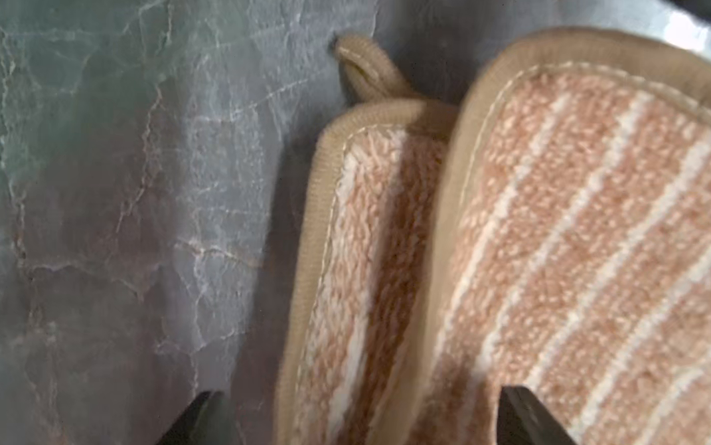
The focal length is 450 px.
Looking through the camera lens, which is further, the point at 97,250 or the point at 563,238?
the point at 97,250

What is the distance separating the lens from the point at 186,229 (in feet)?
0.474

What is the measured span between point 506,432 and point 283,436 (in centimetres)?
5.5

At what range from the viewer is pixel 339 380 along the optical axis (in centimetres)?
11.8

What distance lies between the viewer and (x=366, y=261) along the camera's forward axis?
0.371 ft

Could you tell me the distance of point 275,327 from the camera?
0.482 feet

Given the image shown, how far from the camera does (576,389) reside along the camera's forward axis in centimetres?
11.1

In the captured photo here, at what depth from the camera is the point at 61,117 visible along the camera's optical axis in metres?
0.142

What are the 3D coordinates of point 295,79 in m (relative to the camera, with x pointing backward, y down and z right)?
(-0.130, -0.041, -0.018)

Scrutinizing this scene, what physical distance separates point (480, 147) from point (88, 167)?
0.123 metres

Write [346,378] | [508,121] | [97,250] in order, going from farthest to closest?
1. [97,250]
2. [346,378]
3. [508,121]

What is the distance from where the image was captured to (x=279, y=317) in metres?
0.146

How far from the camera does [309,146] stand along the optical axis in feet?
0.438

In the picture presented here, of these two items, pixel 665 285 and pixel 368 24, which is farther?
pixel 368 24

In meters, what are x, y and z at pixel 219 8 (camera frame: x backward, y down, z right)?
(-0.129, -0.061, -0.041)

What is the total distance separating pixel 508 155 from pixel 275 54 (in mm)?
74

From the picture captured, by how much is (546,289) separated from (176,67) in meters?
0.120

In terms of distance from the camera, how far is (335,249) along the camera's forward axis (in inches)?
4.46

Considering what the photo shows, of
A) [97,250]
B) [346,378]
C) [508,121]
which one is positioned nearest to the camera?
[508,121]

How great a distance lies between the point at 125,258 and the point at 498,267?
116 mm

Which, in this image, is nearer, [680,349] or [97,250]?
[680,349]

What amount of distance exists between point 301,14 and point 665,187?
102mm

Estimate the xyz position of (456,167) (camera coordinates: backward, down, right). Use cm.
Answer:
(-9.4, -1.1, 2.2)
